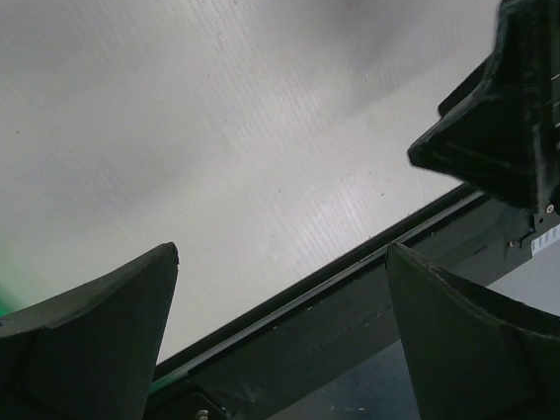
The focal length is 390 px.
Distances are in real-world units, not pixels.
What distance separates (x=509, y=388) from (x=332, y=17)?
0.259m

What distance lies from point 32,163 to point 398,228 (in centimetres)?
31.4

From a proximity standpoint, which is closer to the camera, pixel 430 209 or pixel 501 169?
pixel 501 169

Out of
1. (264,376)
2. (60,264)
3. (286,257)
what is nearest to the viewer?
(60,264)

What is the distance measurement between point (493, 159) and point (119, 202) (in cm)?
24.1

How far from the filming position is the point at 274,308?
1.257ft

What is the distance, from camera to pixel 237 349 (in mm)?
390

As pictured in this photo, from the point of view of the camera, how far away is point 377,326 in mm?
443

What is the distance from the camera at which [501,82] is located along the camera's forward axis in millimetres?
151

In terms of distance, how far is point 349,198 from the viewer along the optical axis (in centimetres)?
34.7

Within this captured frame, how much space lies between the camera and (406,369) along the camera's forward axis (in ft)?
1.663

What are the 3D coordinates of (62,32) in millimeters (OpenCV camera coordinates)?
(-125, -103, 222)

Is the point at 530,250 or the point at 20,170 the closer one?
the point at 20,170

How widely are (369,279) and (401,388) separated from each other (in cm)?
22.6

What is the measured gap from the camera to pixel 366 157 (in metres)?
0.332

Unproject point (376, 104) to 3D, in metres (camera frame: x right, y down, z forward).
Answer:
(0.078, -0.085, 0.310)

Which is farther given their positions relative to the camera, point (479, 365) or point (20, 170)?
point (20, 170)

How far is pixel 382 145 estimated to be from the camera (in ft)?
1.085

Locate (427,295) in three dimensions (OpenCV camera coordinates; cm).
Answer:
(4.1, 2.4, 10.6)

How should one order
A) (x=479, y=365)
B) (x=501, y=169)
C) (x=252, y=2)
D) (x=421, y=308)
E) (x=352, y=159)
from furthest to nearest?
1. (x=352, y=159)
2. (x=252, y=2)
3. (x=501, y=169)
4. (x=421, y=308)
5. (x=479, y=365)

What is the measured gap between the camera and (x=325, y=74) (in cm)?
28.4

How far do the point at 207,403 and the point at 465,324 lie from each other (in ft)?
1.272

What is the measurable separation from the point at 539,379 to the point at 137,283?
96 millimetres
